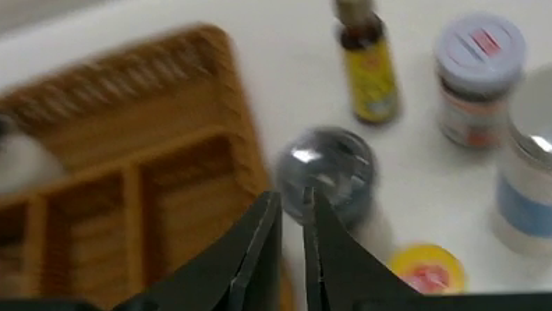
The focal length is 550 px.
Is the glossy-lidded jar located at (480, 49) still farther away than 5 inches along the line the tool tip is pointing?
Yep.
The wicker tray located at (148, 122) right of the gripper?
Nope.
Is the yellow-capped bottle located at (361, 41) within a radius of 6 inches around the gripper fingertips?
Nope.
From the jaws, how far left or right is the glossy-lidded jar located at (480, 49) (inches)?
Right 5.0 inches.
